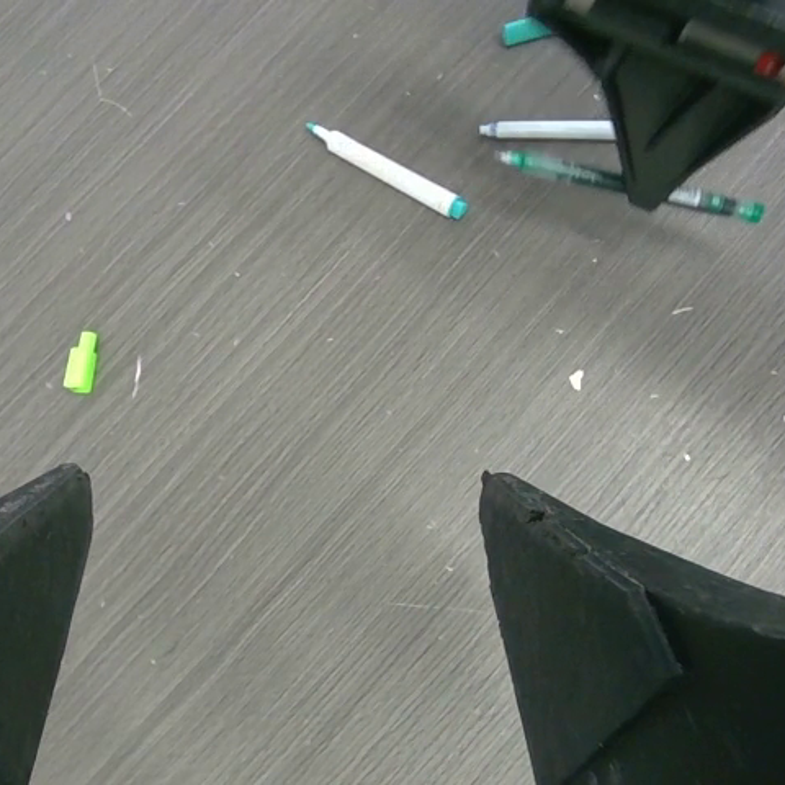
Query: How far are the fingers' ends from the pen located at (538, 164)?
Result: 11.8 inches
